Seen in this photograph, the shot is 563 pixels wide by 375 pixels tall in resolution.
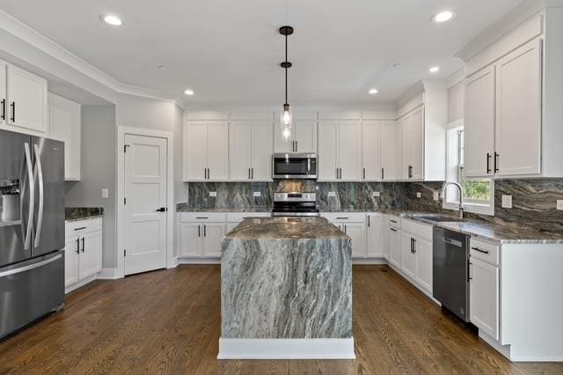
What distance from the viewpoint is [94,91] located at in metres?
3.72

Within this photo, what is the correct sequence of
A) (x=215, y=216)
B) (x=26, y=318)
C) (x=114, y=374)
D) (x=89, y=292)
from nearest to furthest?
1. (x=114, y=374)
2. (x=26, y=318)
3. (x=89, y=292)
4. (x=215, y=216)

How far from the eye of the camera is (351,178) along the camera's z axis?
16.7 feet

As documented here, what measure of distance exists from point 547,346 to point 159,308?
11.1 feet

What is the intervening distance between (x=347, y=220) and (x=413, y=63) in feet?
7.94

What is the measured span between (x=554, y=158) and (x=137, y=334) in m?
3.63

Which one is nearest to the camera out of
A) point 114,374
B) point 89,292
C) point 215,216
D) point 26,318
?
point 114,374

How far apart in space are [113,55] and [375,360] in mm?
3804

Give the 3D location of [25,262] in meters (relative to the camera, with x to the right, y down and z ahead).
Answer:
(-2.26, 0.66, 2.64)

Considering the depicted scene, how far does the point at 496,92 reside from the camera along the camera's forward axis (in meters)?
2.65

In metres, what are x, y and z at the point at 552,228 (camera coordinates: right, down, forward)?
(2.26, 0.34, 2.50)

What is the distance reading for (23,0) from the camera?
7.42 feet

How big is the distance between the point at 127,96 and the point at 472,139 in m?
4.33

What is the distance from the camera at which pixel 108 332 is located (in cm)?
267

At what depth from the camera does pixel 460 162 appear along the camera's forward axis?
13.2ft

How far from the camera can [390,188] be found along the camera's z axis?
5.38 meters

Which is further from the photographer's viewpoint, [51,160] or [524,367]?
[51,160]

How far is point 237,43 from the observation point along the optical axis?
2932 mm

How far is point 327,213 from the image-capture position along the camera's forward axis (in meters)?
4.81

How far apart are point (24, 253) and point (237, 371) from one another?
2150 millimetres

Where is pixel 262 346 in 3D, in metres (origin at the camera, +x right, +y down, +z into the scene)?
(-0.14, 1.20, 2.27)

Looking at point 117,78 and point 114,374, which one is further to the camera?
point 117,78

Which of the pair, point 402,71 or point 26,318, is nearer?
point 26,318
